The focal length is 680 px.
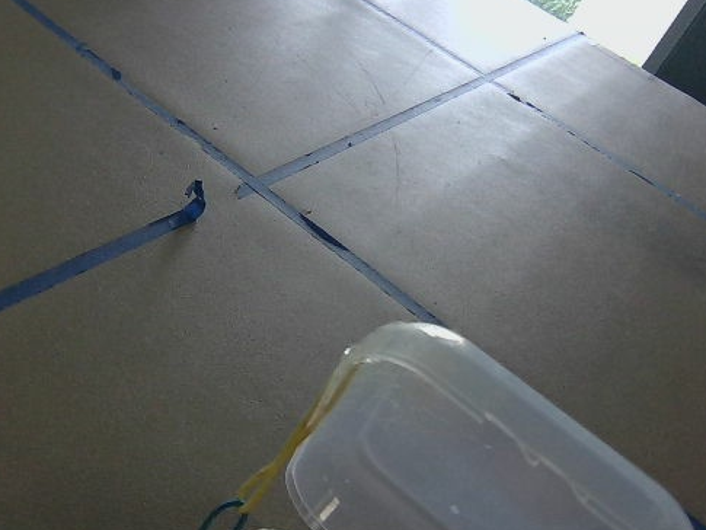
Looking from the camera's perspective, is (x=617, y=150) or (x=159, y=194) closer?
(x=159, y=194)

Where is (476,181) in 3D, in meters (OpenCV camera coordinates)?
(0.103, -0.070, 0.565)

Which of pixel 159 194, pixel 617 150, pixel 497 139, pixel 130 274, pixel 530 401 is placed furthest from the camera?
pixel 617 150

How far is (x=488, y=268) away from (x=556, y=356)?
0.077 m

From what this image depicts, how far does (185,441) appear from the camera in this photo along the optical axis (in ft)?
0.938

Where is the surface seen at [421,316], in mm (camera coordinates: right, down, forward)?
(41, 31, 408)

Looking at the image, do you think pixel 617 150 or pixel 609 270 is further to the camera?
pixel 617 150

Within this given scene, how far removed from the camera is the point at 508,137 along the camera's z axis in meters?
0.657

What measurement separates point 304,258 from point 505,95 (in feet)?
1.397

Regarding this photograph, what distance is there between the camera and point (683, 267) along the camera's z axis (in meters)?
0.593

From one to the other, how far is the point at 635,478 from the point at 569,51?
0.896m

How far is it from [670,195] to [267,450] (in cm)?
56.6

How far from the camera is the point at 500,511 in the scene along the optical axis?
204mm

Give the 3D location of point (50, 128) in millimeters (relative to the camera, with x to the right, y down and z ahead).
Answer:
(-182, -82, 401)

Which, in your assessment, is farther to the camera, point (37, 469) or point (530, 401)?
point (37, 469)

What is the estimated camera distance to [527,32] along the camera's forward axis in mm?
957

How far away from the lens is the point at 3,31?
460 millimetres

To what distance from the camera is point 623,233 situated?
597 millimetres

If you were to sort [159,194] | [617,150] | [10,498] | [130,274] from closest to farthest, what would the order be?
[10,498] < [130,274] < [159,194] < [617,150]

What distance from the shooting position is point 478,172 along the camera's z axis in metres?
0.577

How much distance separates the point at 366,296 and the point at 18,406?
19.8cm

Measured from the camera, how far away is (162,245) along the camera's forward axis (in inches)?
14.41

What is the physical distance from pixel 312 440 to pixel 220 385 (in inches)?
4.35
